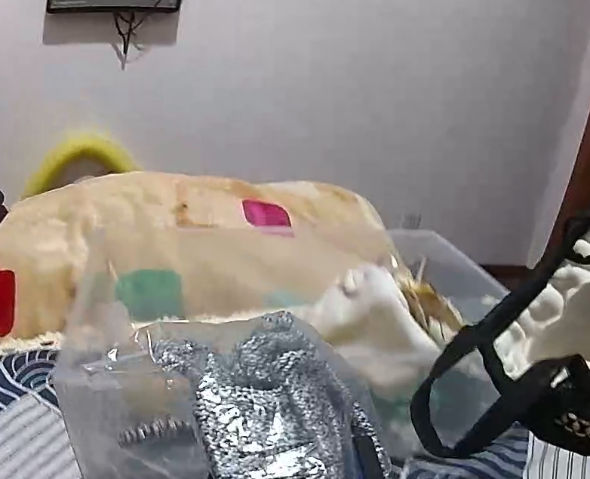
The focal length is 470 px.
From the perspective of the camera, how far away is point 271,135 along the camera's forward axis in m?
1.570

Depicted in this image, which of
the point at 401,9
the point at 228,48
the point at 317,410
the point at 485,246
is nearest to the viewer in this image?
the point at 317,410

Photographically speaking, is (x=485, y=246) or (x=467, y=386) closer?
(x=467, y=386)

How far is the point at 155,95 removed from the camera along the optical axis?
1375 mm

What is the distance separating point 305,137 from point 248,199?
866 mm

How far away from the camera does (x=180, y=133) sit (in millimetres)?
1456

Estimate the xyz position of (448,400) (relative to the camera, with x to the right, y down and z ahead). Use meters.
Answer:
(0.077, 0.078, 0.212)

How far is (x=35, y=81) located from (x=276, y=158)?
85.3 cm

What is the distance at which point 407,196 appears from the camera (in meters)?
1.874

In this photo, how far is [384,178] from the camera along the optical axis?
1.796 meters

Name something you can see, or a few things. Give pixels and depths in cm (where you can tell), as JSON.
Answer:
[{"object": "silver bag", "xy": [279, 451], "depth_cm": 9.4}, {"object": "clear bin", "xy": [441, 270]}, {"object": "floral quilt", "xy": [177, 240]}]

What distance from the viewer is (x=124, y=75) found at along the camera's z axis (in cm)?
131.2

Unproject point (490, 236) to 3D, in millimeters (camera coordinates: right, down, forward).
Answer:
(951, -44, 2145)

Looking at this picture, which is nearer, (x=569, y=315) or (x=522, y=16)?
(x=569, y=315)

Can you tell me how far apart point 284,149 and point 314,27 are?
44.5 cm

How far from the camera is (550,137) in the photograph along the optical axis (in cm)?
201.0

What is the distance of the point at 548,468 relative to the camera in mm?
222

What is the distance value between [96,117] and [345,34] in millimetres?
857
